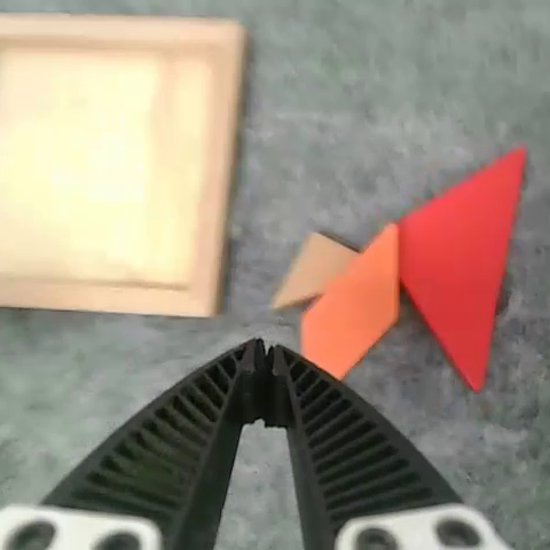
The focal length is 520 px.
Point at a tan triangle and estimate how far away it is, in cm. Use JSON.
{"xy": [321, 258], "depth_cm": 19.8}
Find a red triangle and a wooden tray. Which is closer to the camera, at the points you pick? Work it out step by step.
Red triangle: at (454, 240), depth ~ 19.7 cm
Wooden tray: at (81, 172), depth ~ 21.7 cm
Comparison: 19.7 < 21.7
Answer: red triangle
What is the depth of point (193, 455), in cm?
9.0
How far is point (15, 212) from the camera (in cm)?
21.6
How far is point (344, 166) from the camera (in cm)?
21.1
